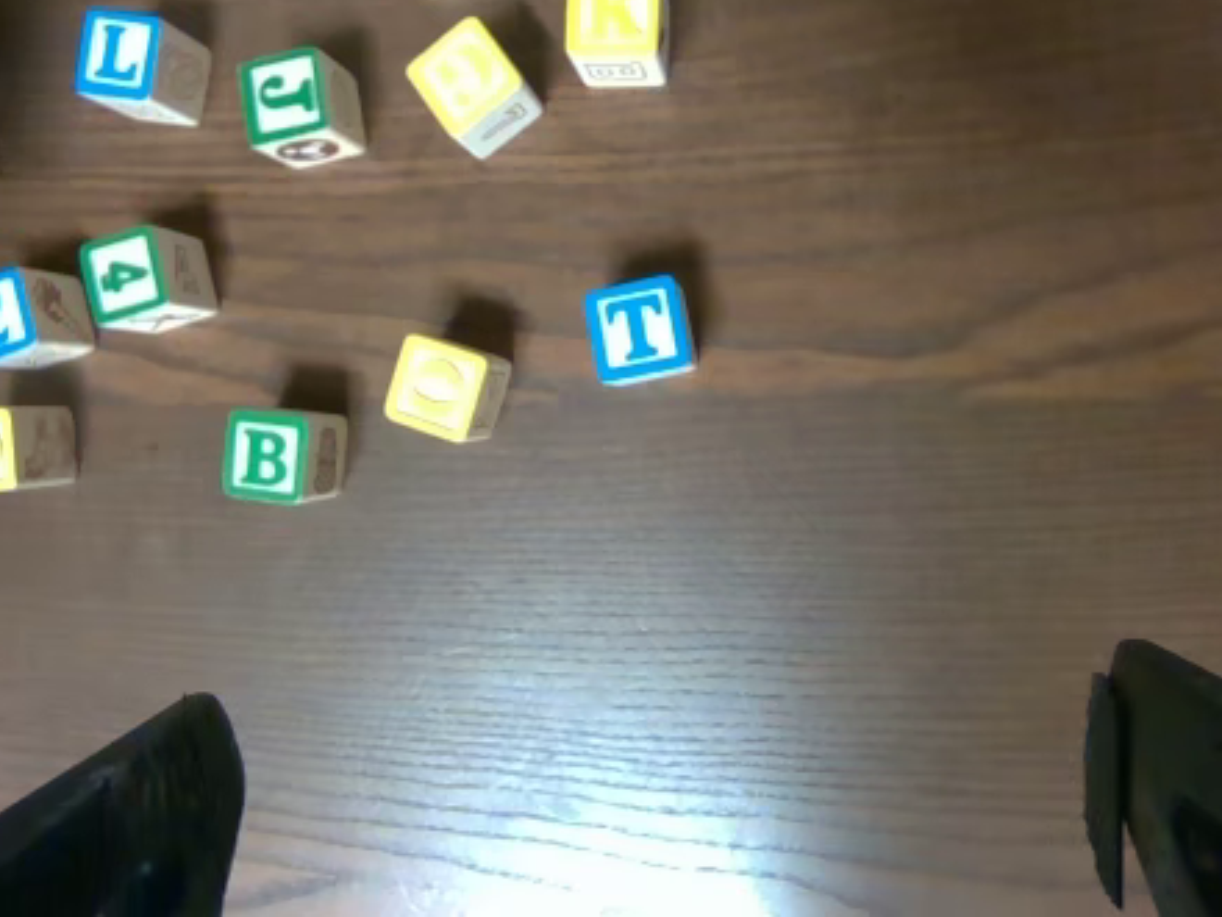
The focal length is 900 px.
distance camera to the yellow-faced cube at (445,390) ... 30 centimeters
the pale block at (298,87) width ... 4 centimeters
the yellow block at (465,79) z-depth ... 30 centimeters
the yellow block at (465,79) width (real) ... 3 centimeters
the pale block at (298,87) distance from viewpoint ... 31 centimeters
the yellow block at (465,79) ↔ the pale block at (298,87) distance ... 6 centimeters
